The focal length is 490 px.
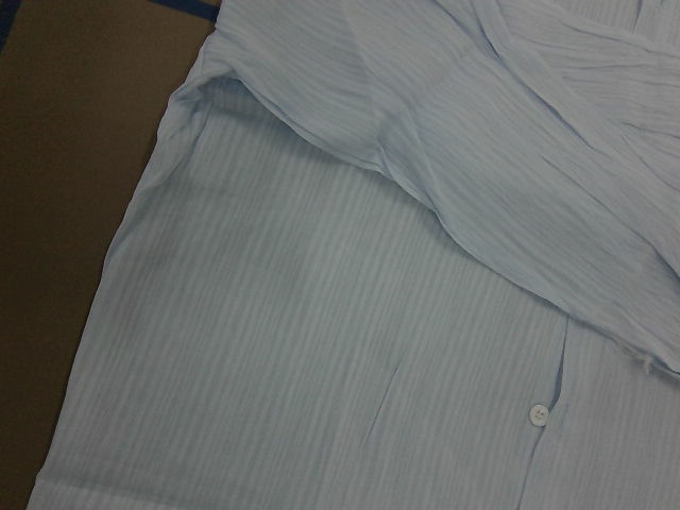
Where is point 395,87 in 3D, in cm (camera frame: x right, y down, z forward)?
(3.3, -10.2, 29.6)

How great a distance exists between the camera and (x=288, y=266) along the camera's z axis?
0.919ft

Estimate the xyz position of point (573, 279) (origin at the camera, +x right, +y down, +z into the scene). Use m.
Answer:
(0.143, 0.014, 0.303)

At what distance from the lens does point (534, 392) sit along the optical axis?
29.4cm

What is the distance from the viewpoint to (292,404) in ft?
0.89

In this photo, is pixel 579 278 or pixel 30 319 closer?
pixel 30 319

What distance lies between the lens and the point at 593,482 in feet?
0.96

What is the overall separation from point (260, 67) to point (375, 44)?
0.245ft

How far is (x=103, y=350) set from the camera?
10.20 inches

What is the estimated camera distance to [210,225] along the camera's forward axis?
276 mm

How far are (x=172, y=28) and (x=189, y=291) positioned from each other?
154 mm

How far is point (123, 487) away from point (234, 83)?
0.23 meters

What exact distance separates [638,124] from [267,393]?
0.29 meters

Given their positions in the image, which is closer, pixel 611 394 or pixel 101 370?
pixel 101 370

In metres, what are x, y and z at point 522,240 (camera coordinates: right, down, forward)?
(0.110, -0.011, 0.300)

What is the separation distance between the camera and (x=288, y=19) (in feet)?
0.98

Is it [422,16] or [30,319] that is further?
[422,16]

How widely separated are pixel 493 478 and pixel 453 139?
0.653ft

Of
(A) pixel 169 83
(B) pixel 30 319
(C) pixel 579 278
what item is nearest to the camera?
(B) pixel 30 319

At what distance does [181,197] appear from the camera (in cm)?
27.5

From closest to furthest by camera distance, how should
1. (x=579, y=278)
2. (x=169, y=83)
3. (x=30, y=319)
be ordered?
(x=30, y=319) < (x=169, y=83) < (x=579, y=278)

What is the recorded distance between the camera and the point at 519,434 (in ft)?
0.95

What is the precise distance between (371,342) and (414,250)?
0.06m
